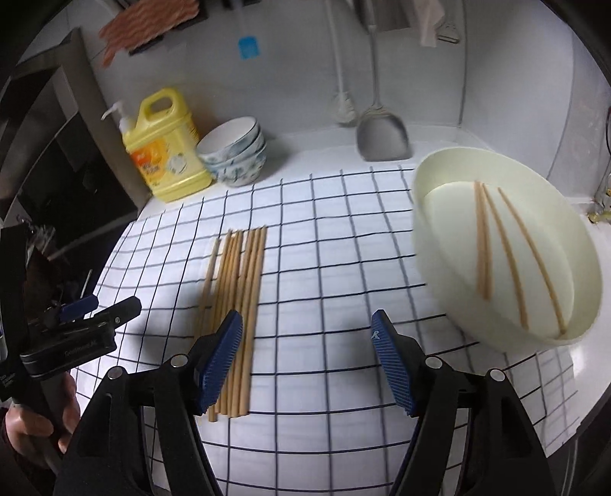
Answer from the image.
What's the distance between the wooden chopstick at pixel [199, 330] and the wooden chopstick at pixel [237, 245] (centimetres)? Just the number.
12.3
